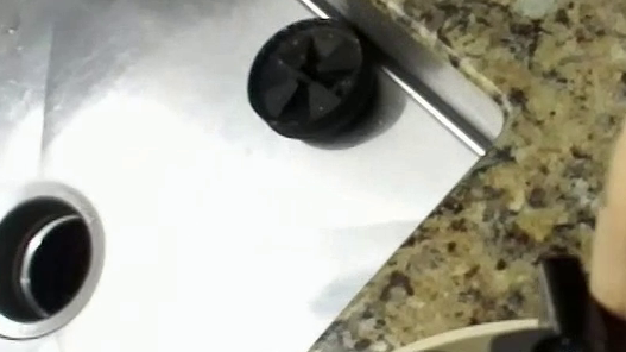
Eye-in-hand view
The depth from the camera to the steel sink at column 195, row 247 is 61.8cm.
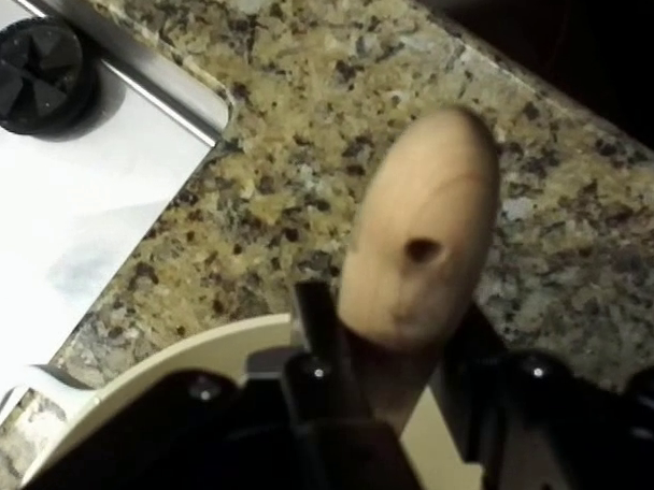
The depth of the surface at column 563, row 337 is 35.4cm.
